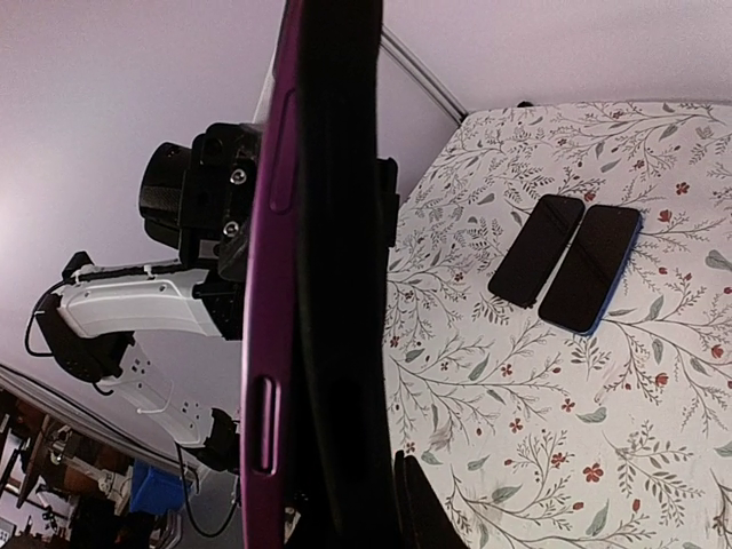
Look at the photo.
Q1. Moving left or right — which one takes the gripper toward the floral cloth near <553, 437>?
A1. Right

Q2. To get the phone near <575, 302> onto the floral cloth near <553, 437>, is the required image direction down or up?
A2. Down

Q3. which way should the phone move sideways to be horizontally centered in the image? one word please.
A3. Left

